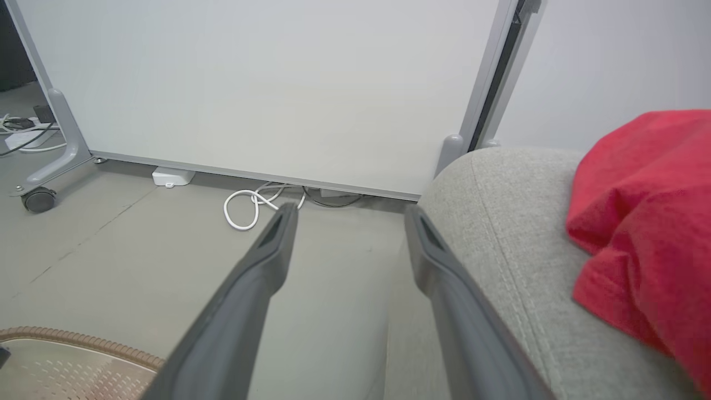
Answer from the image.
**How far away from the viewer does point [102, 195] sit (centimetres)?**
68.8 cm or so.

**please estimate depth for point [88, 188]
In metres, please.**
The camera is 0.708 m from point [88, 188].

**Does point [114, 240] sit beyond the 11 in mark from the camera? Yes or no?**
yes

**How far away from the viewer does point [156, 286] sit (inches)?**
Depth: 19.6 in.

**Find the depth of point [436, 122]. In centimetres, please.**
Roughly 55.8 cm from the viewpoint.

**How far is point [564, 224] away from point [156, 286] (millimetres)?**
That's roughly 616 mm.

